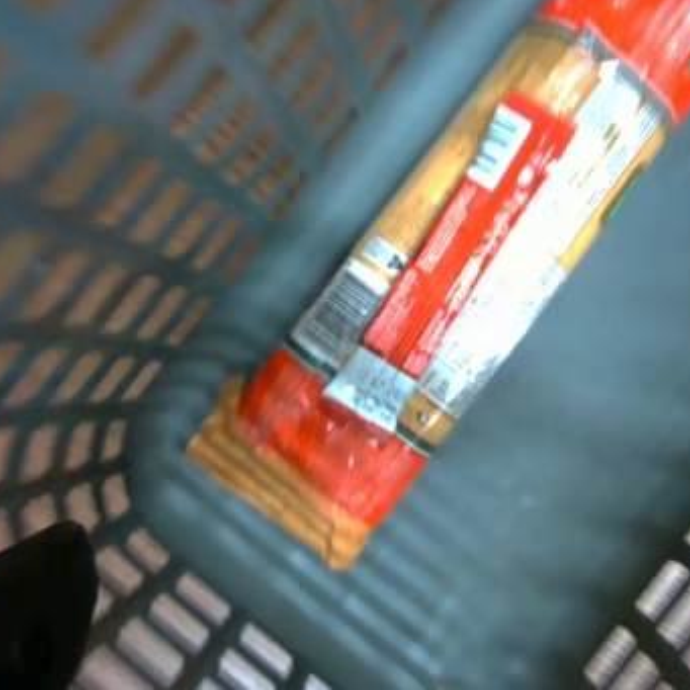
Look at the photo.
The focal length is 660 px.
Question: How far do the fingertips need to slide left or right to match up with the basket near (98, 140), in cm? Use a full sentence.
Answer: The TCP must translate sideways to align with the basket near (98, 140), by 9.3 cm left.

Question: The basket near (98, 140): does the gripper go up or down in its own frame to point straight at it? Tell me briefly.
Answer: Go up.

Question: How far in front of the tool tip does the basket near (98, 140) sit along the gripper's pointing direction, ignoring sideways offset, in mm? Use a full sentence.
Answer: The remaining forward travel before the fingers are even with the basket near (98, 140) is 117 mm.

